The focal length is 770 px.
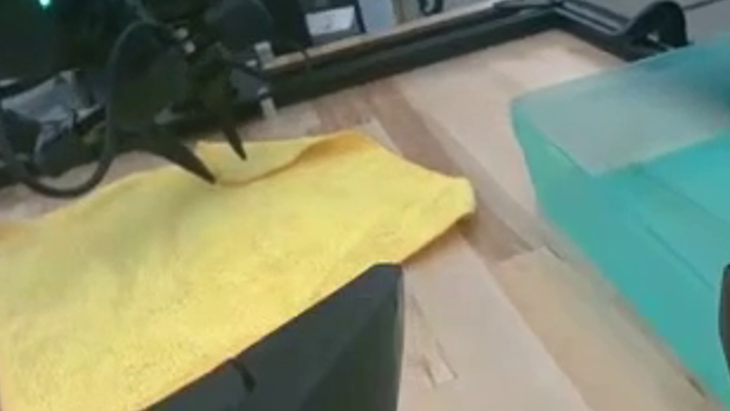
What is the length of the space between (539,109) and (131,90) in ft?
0.828

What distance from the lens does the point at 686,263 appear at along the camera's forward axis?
0.290 meters

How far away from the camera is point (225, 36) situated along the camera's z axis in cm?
54.2

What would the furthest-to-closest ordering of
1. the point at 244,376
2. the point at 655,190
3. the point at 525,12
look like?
1. the point at 525,12
2. the point at 655,190
3. the point at 244,376

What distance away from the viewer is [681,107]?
0.484 metres

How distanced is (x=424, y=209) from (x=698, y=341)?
22.8cm

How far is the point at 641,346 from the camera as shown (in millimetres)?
344

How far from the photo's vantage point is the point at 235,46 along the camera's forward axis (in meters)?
0.548

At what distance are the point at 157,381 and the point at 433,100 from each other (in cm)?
36.5

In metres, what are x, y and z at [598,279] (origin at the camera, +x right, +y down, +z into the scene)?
(0.125, 0.040, 0.394)

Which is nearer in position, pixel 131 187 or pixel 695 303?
pixel 695 303

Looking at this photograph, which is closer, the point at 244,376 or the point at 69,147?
the point at 244,376

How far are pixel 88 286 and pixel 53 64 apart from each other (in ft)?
0.473

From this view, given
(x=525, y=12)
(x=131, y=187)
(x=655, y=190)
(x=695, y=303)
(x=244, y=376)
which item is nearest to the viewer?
(x=244, y=376)

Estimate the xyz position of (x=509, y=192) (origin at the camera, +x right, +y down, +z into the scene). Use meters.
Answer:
(0.098, -0.009, 0.505)

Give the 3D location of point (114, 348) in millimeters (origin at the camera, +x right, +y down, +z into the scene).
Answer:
(-136, 79, 458)

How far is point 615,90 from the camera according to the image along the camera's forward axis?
469 mm

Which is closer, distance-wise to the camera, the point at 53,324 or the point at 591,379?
the point at 591,379

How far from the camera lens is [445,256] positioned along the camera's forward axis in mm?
455

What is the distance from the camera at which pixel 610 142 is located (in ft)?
1.586

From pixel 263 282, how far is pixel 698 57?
31.3cm

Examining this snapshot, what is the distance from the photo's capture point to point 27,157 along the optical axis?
1.750 feet

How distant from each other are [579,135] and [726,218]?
0.108 m
